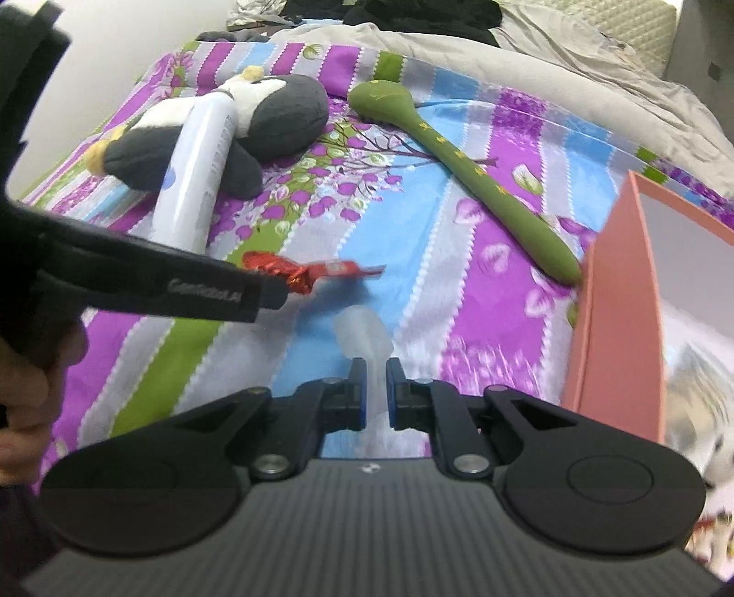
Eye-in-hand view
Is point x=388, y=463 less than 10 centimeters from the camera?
Yes
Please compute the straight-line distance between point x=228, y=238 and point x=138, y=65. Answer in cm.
About 130.4 centimeters, straight-line.
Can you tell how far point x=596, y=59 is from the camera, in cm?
Somewhere near 59.1 centimeters.
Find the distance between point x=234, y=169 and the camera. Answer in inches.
Approximately 13.5 inches.
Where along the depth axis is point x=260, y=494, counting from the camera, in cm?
Close to 5.1 centimeters.
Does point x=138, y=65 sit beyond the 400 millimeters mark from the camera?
Yes
